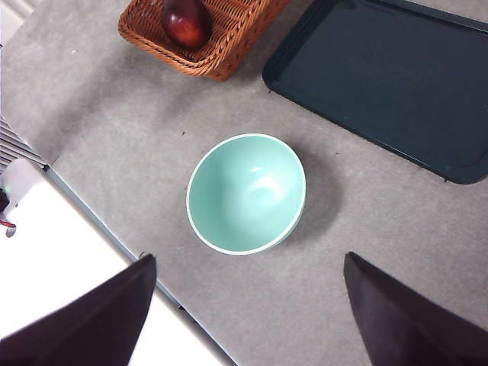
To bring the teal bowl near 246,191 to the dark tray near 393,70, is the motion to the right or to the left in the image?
right
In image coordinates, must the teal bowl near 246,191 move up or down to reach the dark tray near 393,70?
up
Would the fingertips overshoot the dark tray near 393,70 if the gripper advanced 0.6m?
yes
